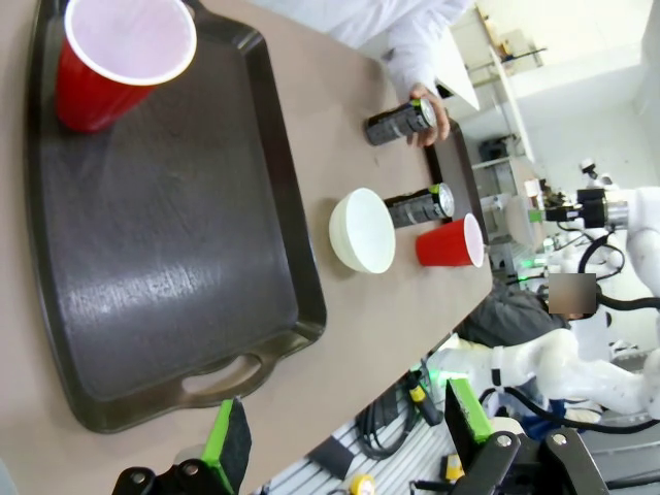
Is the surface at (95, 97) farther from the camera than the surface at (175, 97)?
No.
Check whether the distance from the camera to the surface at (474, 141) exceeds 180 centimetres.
Yes.
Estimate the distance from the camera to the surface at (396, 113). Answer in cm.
55.1 centimetres.
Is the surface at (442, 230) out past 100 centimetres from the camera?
No.
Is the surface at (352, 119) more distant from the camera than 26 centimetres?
Yes.
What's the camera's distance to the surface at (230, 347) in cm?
35.7 centimetres.
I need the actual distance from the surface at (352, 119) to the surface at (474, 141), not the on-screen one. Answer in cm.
342.0 centimetres.
